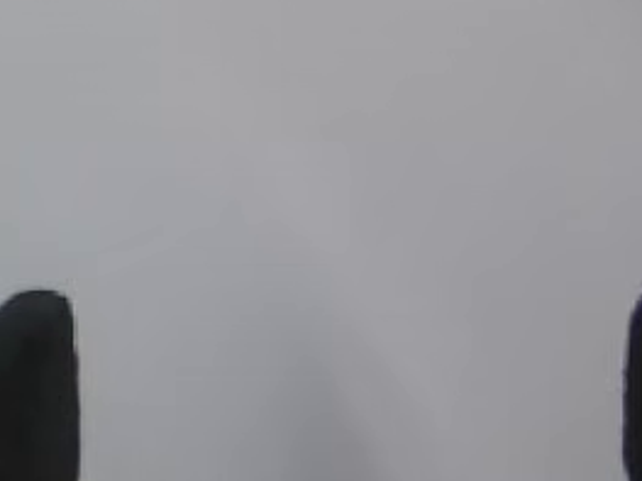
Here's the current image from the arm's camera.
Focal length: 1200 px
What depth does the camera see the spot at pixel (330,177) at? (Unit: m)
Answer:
0.228 m
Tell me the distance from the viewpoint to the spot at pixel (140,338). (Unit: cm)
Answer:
20.9 cm
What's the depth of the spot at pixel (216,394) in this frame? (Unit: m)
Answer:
0.204 m
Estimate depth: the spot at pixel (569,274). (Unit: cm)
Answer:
21.7 cm
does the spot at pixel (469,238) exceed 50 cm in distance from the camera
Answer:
no
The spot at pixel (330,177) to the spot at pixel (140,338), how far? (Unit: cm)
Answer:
4.7 cm
